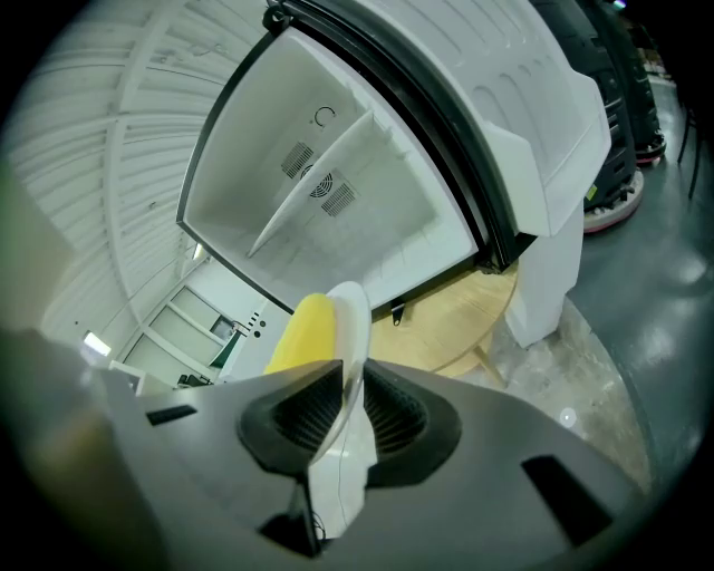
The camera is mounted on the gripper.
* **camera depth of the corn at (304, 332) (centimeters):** 13.3
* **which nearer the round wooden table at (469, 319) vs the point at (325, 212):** round wooden table at (469, 319)
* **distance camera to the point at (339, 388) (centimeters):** 10.2
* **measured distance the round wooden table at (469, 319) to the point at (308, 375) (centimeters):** 25.5
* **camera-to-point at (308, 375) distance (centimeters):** 8.1
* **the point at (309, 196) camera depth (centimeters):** 40.5
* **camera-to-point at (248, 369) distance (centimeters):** 191.1
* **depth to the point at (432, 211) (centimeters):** 36.0
